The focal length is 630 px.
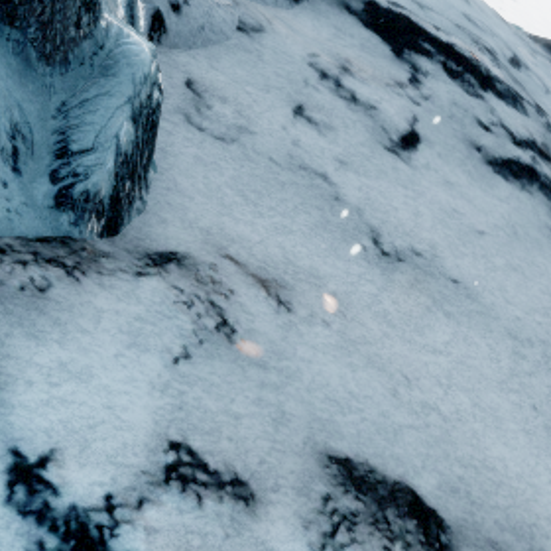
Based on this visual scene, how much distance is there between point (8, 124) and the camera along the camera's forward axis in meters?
4.00

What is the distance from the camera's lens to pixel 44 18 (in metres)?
4.20

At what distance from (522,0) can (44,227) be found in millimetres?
28319

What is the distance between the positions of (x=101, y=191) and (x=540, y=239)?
6.26 m

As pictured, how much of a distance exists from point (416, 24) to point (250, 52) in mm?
4033

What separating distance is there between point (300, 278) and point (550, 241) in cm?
491

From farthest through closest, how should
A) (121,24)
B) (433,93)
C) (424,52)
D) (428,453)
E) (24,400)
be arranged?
1. (424,52)
2. (433,93)
3. (121,24)
4. (428,453)
5. (24,400)

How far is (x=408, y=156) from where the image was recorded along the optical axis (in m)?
7.80

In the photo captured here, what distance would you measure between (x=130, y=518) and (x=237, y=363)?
1.37 m

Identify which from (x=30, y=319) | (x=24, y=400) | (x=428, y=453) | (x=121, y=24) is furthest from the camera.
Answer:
(x=121, y=24)

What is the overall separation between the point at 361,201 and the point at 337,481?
3.57 m

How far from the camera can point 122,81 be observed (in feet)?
14.7

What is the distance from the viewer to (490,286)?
21.9ft

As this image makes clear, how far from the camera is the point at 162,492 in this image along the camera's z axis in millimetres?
2922

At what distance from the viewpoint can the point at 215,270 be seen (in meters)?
4.60

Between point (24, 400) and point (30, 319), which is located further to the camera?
point (30, 319)

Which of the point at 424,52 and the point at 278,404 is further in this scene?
the point at 424,52

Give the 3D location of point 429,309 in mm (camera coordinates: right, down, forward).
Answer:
(1441, 355, 5817)

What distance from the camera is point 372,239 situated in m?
6.16

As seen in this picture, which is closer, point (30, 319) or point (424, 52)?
point (30, 319)

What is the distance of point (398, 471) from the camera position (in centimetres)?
393

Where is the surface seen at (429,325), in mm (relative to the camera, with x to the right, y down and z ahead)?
(1402, 484, 5635)

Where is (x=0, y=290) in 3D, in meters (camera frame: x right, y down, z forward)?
(-1.39, 0.11, 3.37)
